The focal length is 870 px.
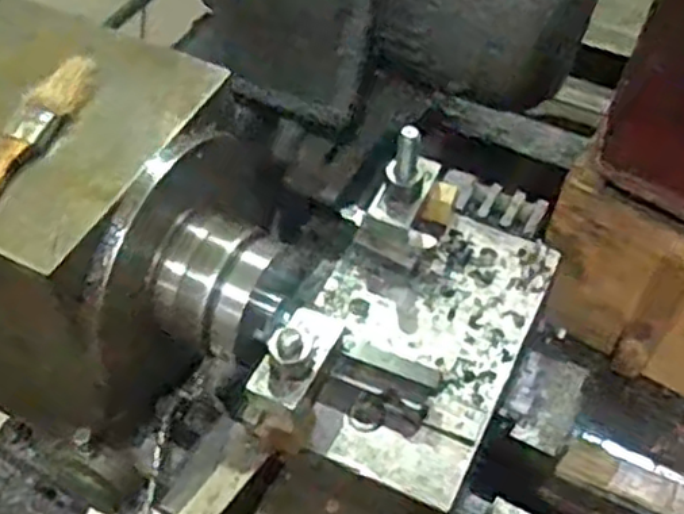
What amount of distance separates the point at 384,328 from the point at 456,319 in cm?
4.0

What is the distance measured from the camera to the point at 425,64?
0.666 metres

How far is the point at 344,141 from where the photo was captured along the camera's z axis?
709 millimetres

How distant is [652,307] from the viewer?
64.1 cm

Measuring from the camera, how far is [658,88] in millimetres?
523

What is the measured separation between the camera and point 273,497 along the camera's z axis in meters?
0.458

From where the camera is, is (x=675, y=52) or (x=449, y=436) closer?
(x=449, y=436)

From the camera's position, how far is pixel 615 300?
2.166 ft

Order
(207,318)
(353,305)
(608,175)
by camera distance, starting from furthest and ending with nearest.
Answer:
1. (608,175)
2. (353,305)
3. (207,318)

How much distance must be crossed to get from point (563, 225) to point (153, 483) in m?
0.344

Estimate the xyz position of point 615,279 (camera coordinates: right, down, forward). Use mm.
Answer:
(200, 17, 648)

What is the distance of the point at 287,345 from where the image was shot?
394 mm

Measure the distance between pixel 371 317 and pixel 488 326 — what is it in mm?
64

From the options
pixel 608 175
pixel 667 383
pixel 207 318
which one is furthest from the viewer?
pixel 667 383

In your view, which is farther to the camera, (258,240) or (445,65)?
(445,65)

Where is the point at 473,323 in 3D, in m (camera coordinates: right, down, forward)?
(0.072, 0.037, 0.481)

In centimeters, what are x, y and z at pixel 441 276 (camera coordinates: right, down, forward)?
(5.6, 1.1, 49.8)

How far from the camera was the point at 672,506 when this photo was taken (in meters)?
0.501

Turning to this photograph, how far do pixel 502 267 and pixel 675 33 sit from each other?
0.160 meters

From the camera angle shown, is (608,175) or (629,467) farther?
(608,175)

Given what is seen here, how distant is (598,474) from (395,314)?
0.514ft

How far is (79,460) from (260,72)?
32.9cm

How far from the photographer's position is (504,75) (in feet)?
2.181
